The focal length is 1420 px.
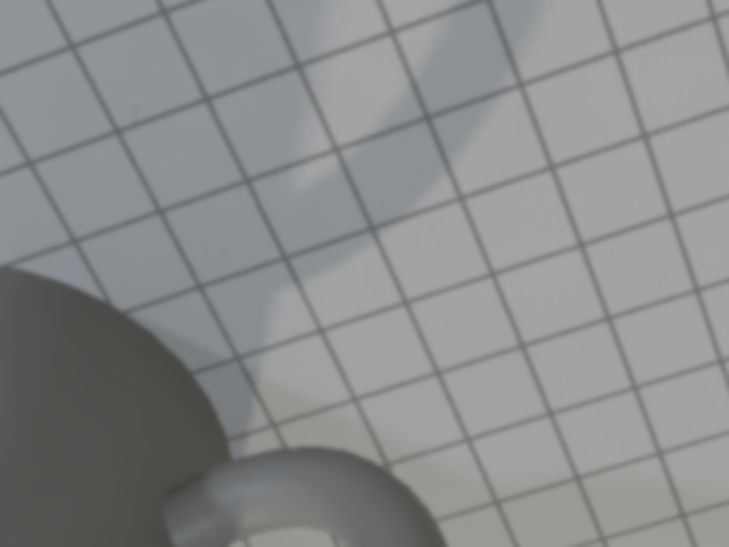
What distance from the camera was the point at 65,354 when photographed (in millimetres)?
184

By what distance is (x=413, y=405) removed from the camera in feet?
0.675

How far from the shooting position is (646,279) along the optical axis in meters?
0.194

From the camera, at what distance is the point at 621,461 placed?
211 mm

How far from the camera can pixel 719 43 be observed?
0.577 ft
